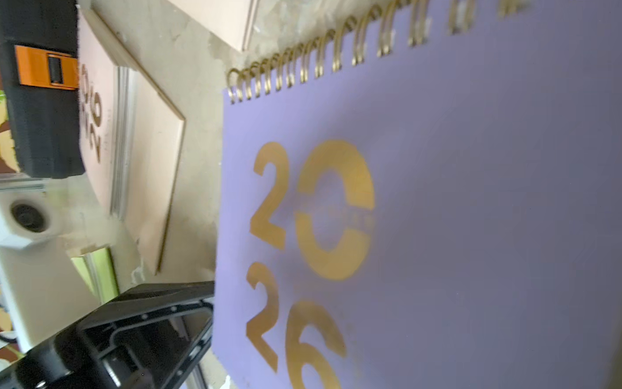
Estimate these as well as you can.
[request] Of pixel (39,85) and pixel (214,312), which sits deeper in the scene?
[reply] pixel (39,85)
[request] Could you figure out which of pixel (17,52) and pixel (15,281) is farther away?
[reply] pixel (17,52)
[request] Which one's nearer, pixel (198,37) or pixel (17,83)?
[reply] pixel (198,37)
